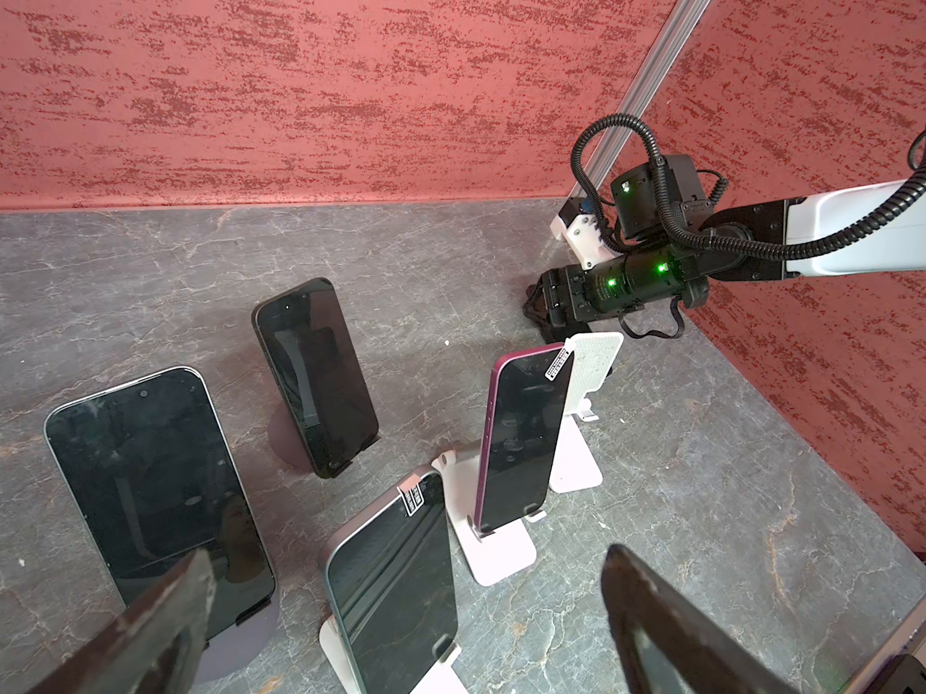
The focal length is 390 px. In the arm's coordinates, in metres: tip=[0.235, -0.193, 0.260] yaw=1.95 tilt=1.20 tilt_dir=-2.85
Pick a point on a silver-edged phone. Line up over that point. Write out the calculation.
Silver-edged phone: at (392, 579)
Spot straight below the gripper: (345, 643)
Gap right in the image ≈ 0.020 m
Gap up in the image ≈ 0.024 m
Image right, in the arm's axes = (cos(yaw), sin(yaw)) = (cos(1.95), sin(1.95)) = (-0.370, 0.929)
Image up, in the arm's axes = (-sin(yaw), cos(yaw)) = (-0.929, -0.370)
Move = gap right × image right + gap up × image up = 0.020 × (-0.370, 0.929) + 0.024 × (-0.929, -0.370) = (-0.030, 0.010) m
New position = tip + move = (0.235, -0.193) + (-0.030, 0.010) = (0.205, -0.183) m
Distance to move = √((-0.030)² + 0.010²) = 0.032 m
Lined up already (within 0.02 m)? 0.032 ≥ 0.02, so no
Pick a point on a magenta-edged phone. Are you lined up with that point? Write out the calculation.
Magenta-edged phone: at (517, 440)
Spot straight below the gripper: (345, 643)
Gap right in the image ≈ 0.117 m
Gap up in the image ≈ 0.118 m
Image right, in the arm's axes = (cos(yaw), sin(yaw)) = (cos(1.95), sin(1.95)) = (-0.370, 0.929)
Image up, in the arm's axes = (-sin(yaw), cos(yaw)) = (-0.929, -0.370)
Move = gap right × image right + gap up × image up = 0.117 × (-0.370, 0.929) + 0.118 × (-0.929, -0.370) = (-0.153, 0.065) m
New position = tip + move = (0.235, -0.193) + (-0.153, 0.065) = (0.082, -0.128) m
Distance to move = √((-0.153)² + 0.065²) = 0.166 m
Lined up (within 0.02 m)? 0.166 ≥ 0.02, so no
